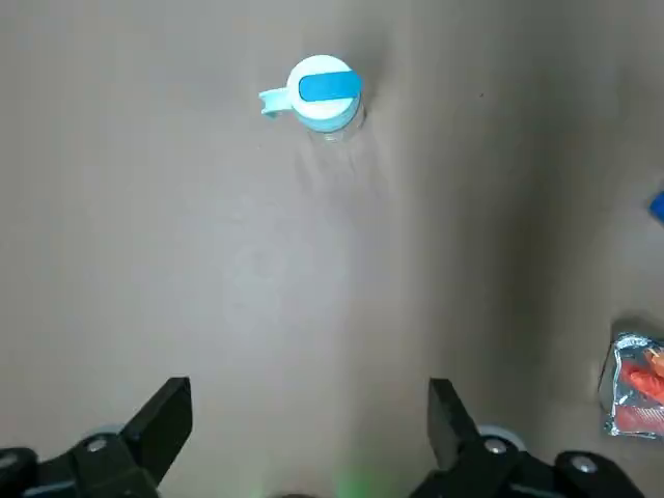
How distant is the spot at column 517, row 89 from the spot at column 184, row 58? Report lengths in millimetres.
437
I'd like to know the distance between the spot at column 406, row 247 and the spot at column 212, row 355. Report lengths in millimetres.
341
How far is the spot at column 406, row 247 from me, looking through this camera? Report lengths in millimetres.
572
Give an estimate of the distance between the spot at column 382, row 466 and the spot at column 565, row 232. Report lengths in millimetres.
462
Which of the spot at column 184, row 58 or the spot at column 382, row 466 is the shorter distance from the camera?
spot at column 184, row 58
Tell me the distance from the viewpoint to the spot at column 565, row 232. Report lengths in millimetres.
557
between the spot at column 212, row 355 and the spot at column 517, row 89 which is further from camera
spot at column 212, row 355
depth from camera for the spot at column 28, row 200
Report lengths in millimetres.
582
